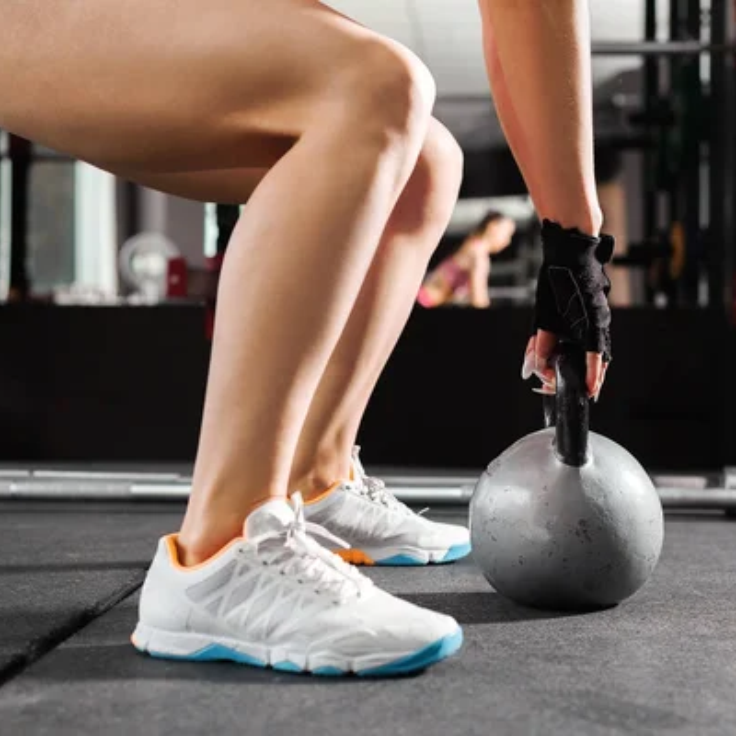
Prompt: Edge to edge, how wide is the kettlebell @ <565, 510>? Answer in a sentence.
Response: For the kettlebell @ <565, 510>, the width is 0.18 metres.

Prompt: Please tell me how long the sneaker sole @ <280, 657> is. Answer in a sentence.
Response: The estimated length of the sneaker sole @ <280, 657> is 0.26 metres.

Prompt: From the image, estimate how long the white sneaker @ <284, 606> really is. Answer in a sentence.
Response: In the real world, the longest dimension of the white sneaker @ <284, 606> is about 0.26 metres.

